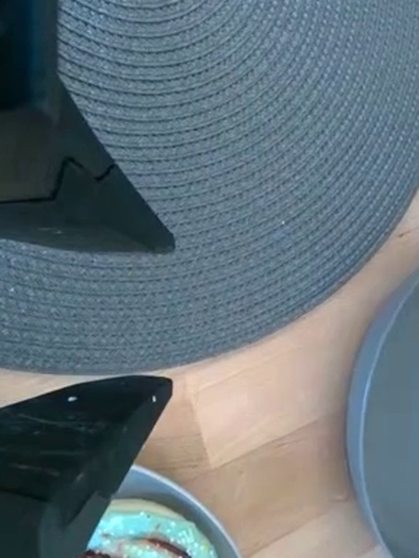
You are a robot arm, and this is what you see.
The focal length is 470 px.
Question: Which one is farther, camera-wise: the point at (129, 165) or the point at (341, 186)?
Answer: the point at (341, 186)

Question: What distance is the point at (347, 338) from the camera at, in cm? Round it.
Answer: 23 centimeters

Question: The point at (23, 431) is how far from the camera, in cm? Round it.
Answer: 8 centimeters

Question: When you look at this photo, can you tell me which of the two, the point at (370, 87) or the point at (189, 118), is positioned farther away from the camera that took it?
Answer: the point at (370, 87)

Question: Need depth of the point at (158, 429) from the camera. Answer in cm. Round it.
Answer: 19 centimeters

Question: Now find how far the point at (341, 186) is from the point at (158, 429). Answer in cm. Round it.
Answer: 14 centimeters

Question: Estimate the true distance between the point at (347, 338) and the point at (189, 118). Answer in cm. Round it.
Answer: 13 centimeters

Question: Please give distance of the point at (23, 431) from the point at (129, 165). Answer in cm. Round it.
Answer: 13 centimeters

